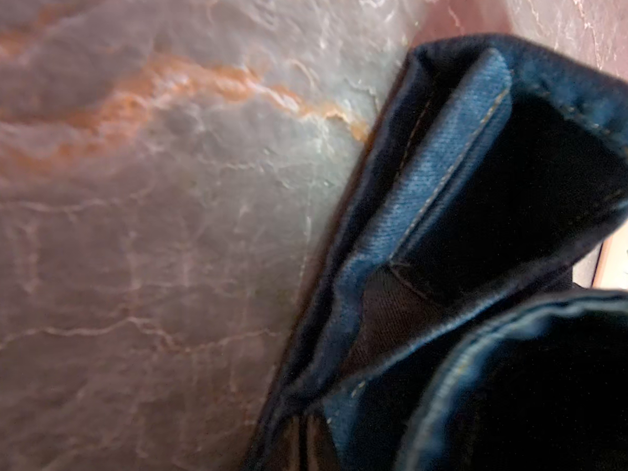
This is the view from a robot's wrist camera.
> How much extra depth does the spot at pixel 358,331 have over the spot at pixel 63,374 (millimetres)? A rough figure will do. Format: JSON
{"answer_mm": 37}
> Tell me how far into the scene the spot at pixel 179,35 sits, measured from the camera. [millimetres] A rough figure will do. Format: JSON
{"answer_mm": 61}
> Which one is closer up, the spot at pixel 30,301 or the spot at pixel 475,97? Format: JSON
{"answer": "spot at pixel 30,301"}
